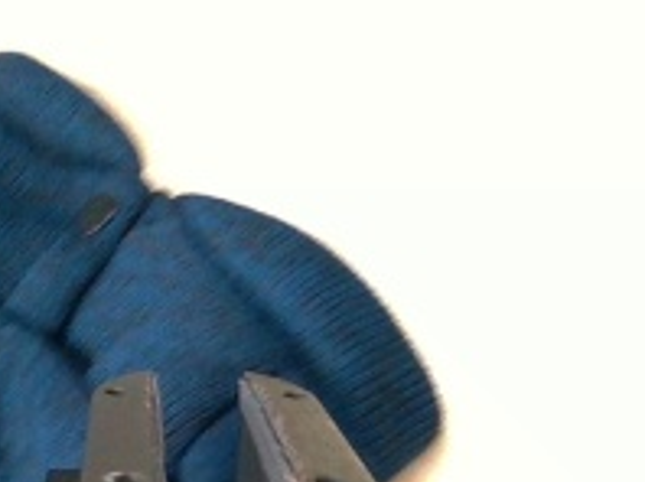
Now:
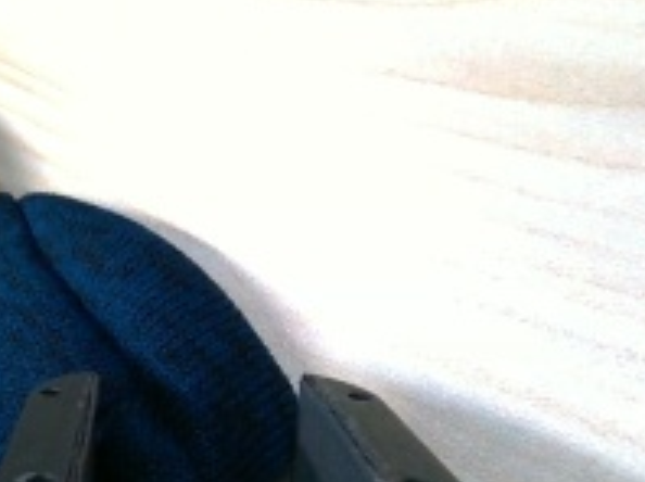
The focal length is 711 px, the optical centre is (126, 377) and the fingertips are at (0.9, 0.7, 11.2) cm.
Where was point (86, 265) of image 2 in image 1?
[247, 255]
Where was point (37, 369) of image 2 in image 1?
[203, 338]
